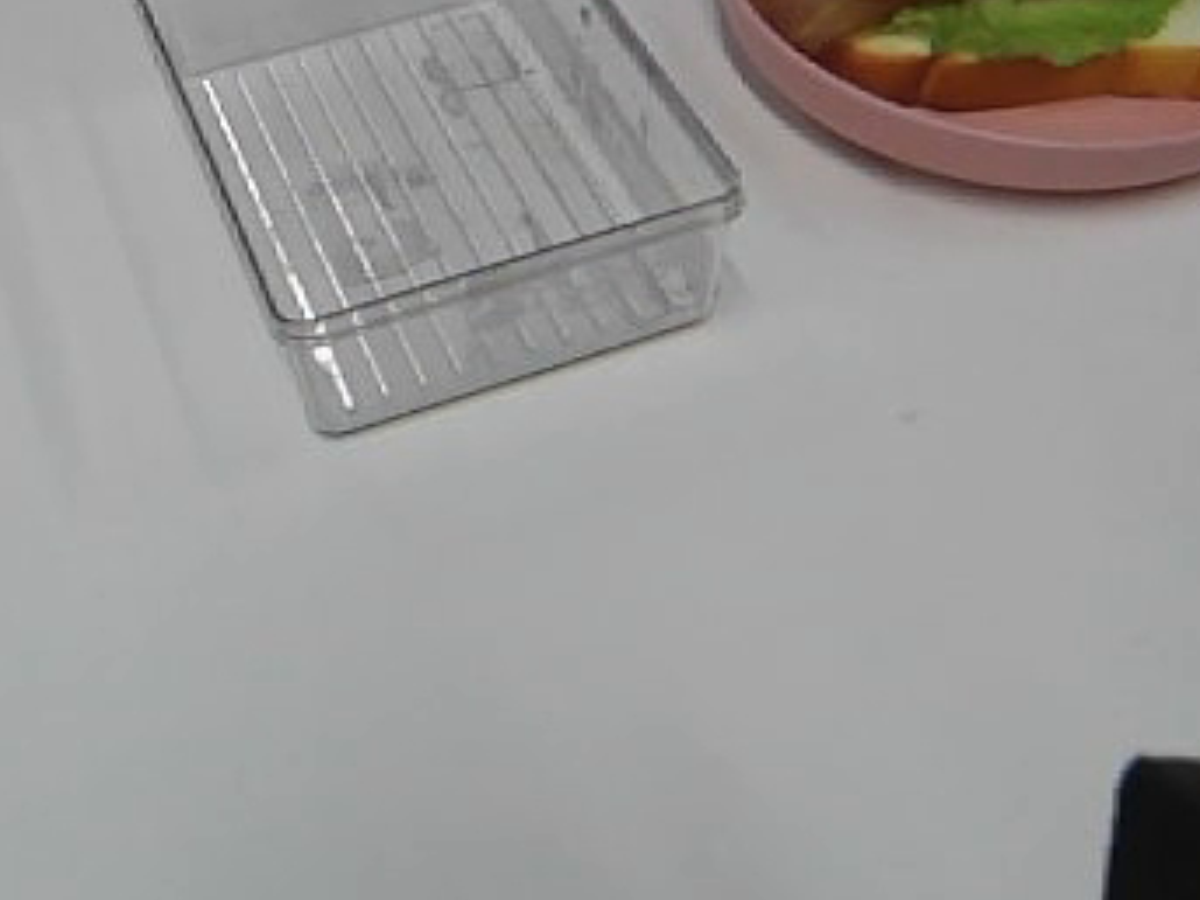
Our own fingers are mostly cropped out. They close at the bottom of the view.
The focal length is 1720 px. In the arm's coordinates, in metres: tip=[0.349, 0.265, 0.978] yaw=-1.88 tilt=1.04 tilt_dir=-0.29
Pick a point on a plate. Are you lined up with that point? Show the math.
Plate: at (1047, 152)
Spot straight below the gripper: below the image
Offset right in the image ≈ 0.153 m
Offset up in the image ≈ 0.333 m
Image right, in the arm's axes = (cos(yaw), sin(yaw)) = (cos(-1.88), sin(-1.88)) = (-0.304, -0.953)
Image up, in the arm's axes = (-sin(yaw), cos(yaw)) = (0.953, -0.304)
Move = offset right * image right + offset up * image up = 0.153 * (-0.304, -0.953) + 0.333 * (0.953, -0.304) = (0.271, -0.247) m
New position = tip + move = (0.349, 0.265) + (0.271, -0.247) = (0.620, 0.018) m
Length of the move = sqrt(0.271^2 + (-0.247)^2) = 0.367 m
Lined up (within 0.02 m)? 0.367 >= 0.02, so no
